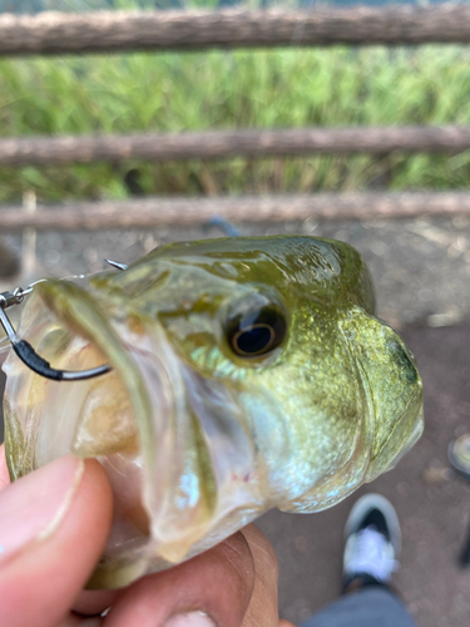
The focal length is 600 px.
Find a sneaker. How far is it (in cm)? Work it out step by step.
Location: (371, 542)
Endpoints: (364, 584), (377, 494)
Span in pixels = √((377 − 364)² + (584 − 494)²) = 91 px
True span ≈ 18.0 cm
Depth = focal length × true span ÷ span in pixels = 600 × 18.0 ÷ 91 = 118.7 cm
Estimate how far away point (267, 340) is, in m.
0.45
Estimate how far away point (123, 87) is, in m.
1.51
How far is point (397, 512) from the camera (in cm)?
120.9
